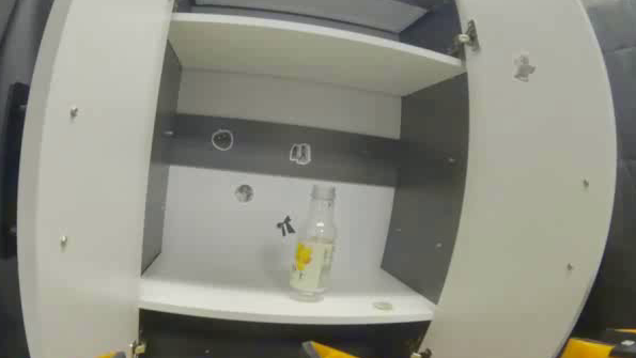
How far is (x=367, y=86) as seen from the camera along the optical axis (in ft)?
2.524

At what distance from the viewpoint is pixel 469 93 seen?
55.3 cm

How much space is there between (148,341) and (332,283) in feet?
1.425

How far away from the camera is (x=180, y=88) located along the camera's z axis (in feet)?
2.271

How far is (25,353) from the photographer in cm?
72.1

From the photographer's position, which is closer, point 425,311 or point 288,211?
point 425,311

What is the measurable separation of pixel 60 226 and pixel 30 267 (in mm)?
44

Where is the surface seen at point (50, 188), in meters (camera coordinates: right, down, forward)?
(-0.166, 0.007, 0.167)

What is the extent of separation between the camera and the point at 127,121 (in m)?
0.308

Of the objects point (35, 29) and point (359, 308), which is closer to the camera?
point (359, 308)

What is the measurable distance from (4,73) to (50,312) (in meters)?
1.136

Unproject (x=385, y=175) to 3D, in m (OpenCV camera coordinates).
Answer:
(0.168, -0.009, 0.833)

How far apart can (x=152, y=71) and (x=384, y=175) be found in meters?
0.605

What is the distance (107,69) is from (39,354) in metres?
0.268

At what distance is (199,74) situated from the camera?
706 mm

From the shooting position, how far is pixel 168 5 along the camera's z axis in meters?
0.394

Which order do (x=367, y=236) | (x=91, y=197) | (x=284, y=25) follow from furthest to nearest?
(x=367, y=236), (x=284, y=25), (x=91, y=197)

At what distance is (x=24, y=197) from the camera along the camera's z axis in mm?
147

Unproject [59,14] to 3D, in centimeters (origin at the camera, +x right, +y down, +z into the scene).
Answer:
(-15.6, -12.7, 15.0)

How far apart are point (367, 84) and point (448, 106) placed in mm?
210

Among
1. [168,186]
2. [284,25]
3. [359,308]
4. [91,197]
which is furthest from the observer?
[168,186]

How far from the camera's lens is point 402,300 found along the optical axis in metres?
0.613

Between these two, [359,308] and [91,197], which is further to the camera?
[359,308]
